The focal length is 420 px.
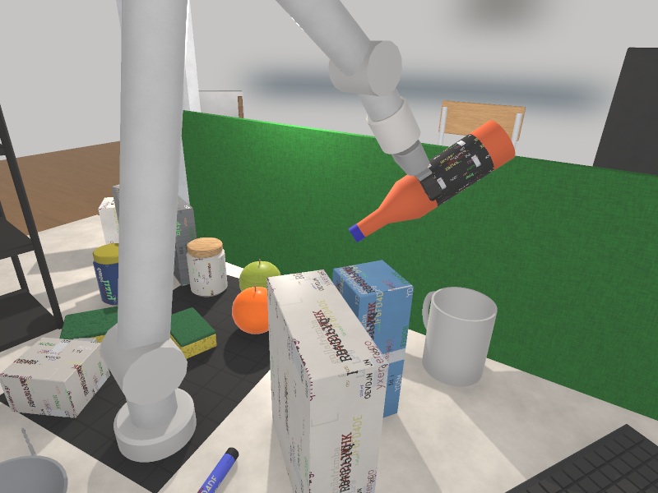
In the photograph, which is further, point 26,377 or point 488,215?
point 488,215

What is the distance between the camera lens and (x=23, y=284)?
0.796m

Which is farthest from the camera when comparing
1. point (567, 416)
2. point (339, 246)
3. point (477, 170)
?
point (339, 246)

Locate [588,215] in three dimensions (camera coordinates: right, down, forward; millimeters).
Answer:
(506, -60, 816)

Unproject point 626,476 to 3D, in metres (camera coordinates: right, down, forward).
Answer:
(0.334, 0.258, 0.471)

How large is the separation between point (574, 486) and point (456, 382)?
0.608 ft

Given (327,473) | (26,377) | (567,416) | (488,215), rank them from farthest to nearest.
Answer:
1. (488,215)
2. (567,416)
3. (26,377)
4. (327,473)

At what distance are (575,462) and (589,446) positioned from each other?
3.9 centimetres

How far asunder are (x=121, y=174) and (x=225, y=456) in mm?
328

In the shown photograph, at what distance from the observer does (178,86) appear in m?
0.380

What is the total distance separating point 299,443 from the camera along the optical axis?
387 mm

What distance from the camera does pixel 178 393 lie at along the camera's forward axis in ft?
1.758

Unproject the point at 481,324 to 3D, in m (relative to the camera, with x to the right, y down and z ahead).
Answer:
(0.206, 0.105, 0.566)

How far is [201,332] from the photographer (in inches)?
25.96

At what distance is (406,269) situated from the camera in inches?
42.65

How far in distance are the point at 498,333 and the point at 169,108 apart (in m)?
0.899

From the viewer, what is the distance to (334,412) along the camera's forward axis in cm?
34.0

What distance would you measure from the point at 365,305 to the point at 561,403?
34.8 centimetres

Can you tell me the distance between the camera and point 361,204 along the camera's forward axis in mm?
1089

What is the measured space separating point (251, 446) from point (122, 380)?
0.585 feet

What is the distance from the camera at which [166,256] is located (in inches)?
16.72

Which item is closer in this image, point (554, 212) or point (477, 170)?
point (477, 170)
